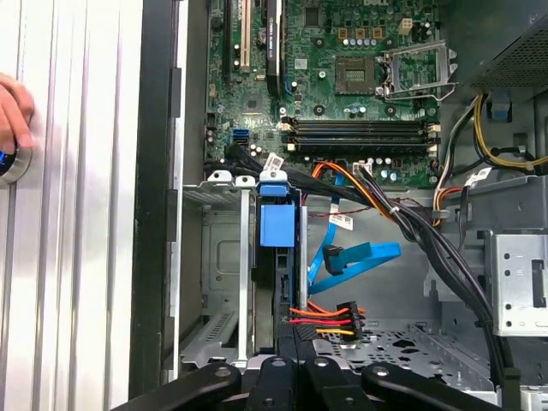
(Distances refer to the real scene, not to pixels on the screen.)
- dist the spot at pixel [366, 266] to the spot at pixel [500, 396]: 106 millimetres
- the spot at pixel [461, 152] depth (from camera): 362 millimetres
- depth to the spot at pixel [509, 390]: 193 millimetres
- depth of the spot at pixel [360, 163]: 334 millimetres
- point-to-point distance the spot at pixel [223, 319]–the spot at pixel [509, 390]: 228 millimetres
- the spot at pixel [74, 232] behind the spot at pixel [366, 266] (depth): 140 millimetres
